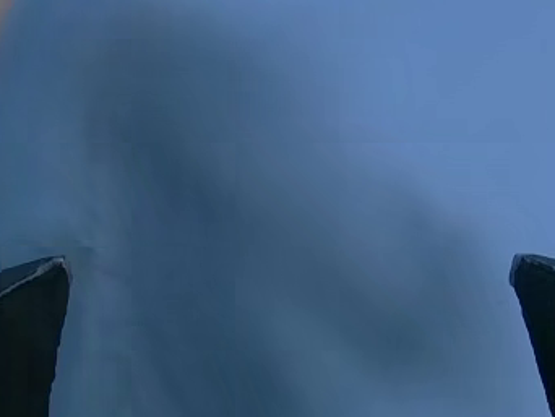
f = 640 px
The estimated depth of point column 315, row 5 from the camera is 14.0 cm.
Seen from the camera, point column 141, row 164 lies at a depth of 12.2 cm.
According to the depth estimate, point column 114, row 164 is 12.0 cm from the camera.
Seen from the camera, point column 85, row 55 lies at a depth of 12.3 cm.
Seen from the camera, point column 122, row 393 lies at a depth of 11.0 cm.
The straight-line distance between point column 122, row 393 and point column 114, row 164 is 4.2 cm.
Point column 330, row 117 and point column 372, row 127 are 0.9 cm apart.
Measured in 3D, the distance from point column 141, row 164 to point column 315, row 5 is 5.2 cm.
